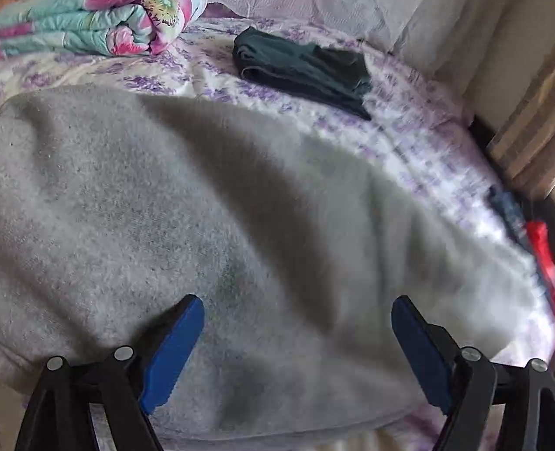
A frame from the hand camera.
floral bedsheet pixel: (430, 152)
